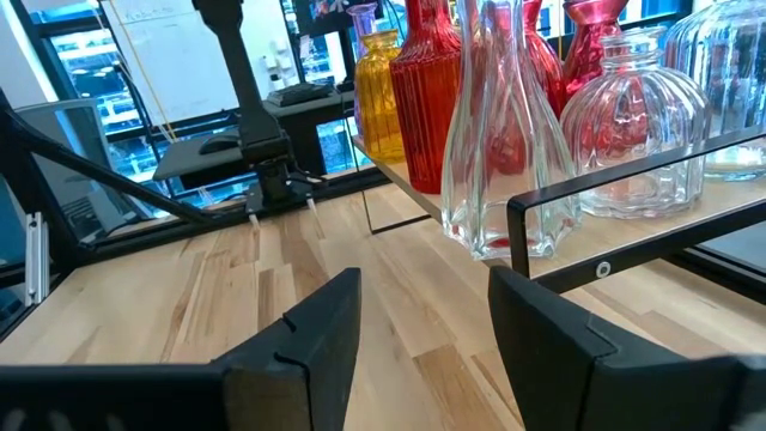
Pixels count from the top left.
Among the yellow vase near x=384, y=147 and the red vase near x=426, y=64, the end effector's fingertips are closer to the red vase.
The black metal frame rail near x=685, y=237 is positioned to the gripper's right.
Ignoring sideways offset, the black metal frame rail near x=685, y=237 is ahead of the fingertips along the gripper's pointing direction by sixty millimetres.
